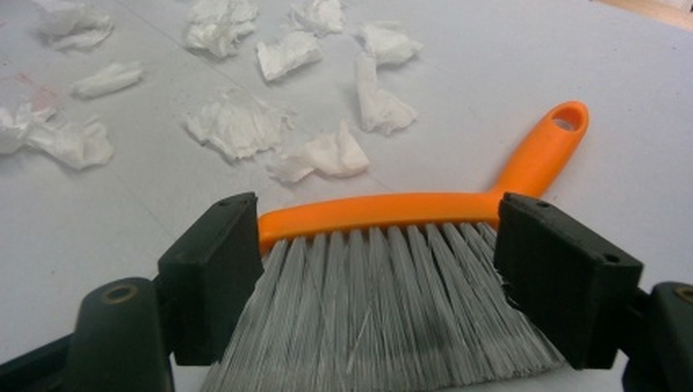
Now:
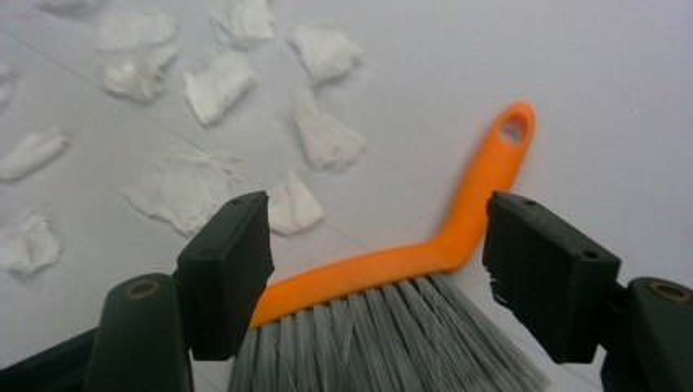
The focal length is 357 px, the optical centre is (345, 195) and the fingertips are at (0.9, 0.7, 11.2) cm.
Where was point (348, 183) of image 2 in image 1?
[396, 146]
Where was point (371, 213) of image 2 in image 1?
[417, 173]
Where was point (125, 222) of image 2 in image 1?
[176, 144]
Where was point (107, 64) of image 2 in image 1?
[193, 26]
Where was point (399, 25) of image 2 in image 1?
[458, 36]
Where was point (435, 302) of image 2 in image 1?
[481, 249]
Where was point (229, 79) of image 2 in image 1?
[298, 50]
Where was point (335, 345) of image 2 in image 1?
[369, 271]
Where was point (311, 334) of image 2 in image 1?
[345, 256]
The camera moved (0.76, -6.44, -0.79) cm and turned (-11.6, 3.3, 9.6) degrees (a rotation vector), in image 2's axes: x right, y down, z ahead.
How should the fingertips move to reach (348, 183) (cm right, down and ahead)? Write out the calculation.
In image 1: (396, 146)
Lens distortion: small
Corrected for the turn = (396, 146) rotated by (11.6, -3.3, -9.6) degrees = (362, 63)
Parallax in y = 63 - 183 = -120 px
Pixels from centre = 63 - 195 = -132 px
Depth = (focal length × move down - pixels from centre × move ahead) / parallax = (357 × (-6.44) - (-132) × (-0.79)) / (-120) = (-2299.08 - 104.28) / (-120) = -2403.36 / (-120) = 20.0 cm
Right of the camera = (x - centre x) × depth / focal length = (348 - 345) × 20.0 / 357 = 0.2 cm
Down from the camera = (y - centre y) × depth / focal length = (183 - 195) × 20.0 / 357 = -0.7 cm
Offset = (right, down, depth) - fingertips = (0.2, -0.7, 20.0) - (0.9, 0.7, 11.2) = (-0.7, -1.4, 8.8) cm
If I closed now, would that point be between the fingertips? no
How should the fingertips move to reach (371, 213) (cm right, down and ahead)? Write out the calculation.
In image 1: (417, 173)
Lens distortion: small
Corrected for the turn = (417, 173) rotated by (11.6, -3.3, -9.6) degrees = (387, 89)
Parallax in y = 89 - 213 = -124 px
Pixels from centre = 89 - 195 = -106 px
Depth = (focal length × move down - pixels from centre × move ahead) / parallax = (357 × (-6.44) - (-106) × (-0.79)) / (-124) = (-2299.08 - 83.74) / (-124) = -2382.82 / (-124) = 19.2 cm
Right of the camera = (x - centre x) × depth / focal length = (371 - 345) × 19.2 / 357 = 1.4 cm
Down from the camera = (y - centre y) × depth / focal length = (213 - 195) × 19.2 / 357 = 1.0 cm
Offset = (right, down, depth) - fingertips = (1.4, 1.0, 19.2) - (0.9, 0.7, 11.2) = (0.5, 0.3, 8.0) cm
If I closed now, would that point be between the fingertips? no
